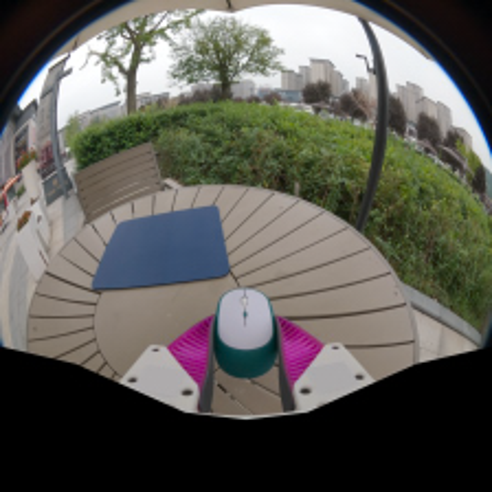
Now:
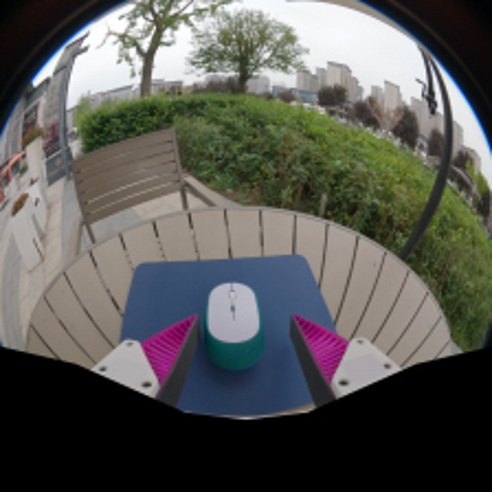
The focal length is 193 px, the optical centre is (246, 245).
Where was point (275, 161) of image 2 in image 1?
[251, 159]
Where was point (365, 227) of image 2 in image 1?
[338, 207]
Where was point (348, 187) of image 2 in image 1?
[317, 173]
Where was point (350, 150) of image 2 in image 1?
[320, 139]
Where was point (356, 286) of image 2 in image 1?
[257, 220]
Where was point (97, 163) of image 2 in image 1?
[94, 174]
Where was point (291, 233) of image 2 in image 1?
[217, 196]
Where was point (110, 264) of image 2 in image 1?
[104, 227]
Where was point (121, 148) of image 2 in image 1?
[112, 161]
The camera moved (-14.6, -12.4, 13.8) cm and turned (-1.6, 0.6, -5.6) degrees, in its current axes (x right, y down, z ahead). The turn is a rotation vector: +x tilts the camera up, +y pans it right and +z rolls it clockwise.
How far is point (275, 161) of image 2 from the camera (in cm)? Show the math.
Match in image 1: (251, 159)
Lens distortion: too large to triangulate
Estimated depth ≈ 161.0 cm
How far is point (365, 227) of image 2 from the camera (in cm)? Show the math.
Match in image 1: (338, 207)
Lens distortion: too large to triangulate
Estimated depth ≈ 122.2 cm
